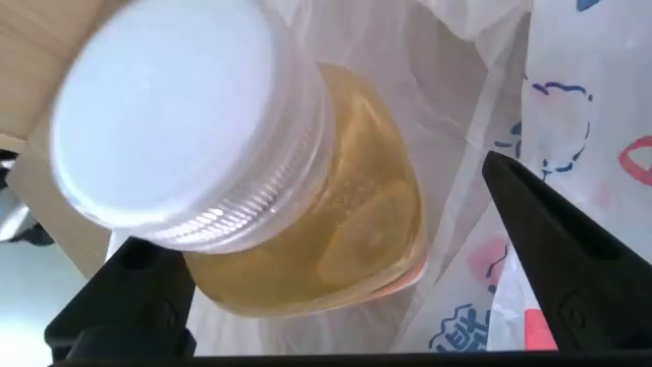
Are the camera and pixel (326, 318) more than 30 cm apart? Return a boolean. False
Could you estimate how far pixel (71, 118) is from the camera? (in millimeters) ~68 mm.
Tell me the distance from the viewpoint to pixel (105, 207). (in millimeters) ~63 mm.
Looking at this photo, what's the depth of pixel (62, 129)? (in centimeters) ~6.8 cm.
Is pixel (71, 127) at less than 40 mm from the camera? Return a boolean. False
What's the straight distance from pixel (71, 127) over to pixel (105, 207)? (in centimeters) ~1.9 cm.
